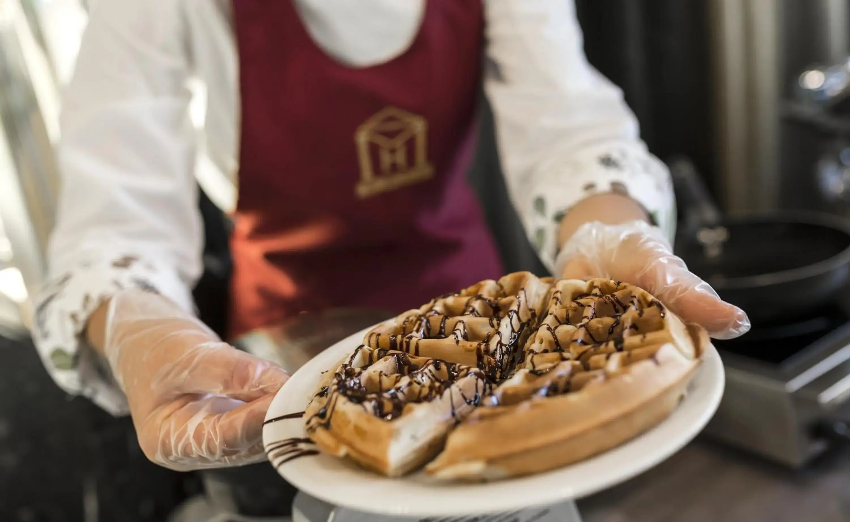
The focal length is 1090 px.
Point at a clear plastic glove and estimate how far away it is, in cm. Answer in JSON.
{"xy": [648, 272], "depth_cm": 56.9}
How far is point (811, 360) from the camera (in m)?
0.840
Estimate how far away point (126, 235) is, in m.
0.728
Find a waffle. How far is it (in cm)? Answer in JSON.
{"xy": [507, 381], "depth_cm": 50.0}
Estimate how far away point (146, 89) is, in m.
0.748
